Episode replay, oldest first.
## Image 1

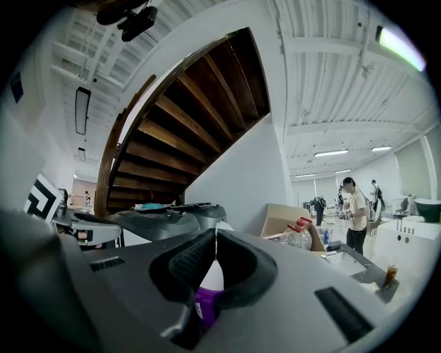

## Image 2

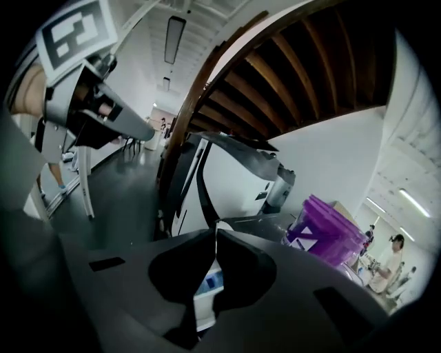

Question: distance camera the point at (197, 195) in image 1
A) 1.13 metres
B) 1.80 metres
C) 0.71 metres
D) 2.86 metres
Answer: B)

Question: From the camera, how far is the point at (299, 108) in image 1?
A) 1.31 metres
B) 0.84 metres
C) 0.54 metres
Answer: A)

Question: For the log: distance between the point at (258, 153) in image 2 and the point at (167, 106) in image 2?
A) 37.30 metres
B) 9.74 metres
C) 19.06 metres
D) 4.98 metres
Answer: D)

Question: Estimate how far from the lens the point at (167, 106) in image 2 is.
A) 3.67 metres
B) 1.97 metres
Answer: A)

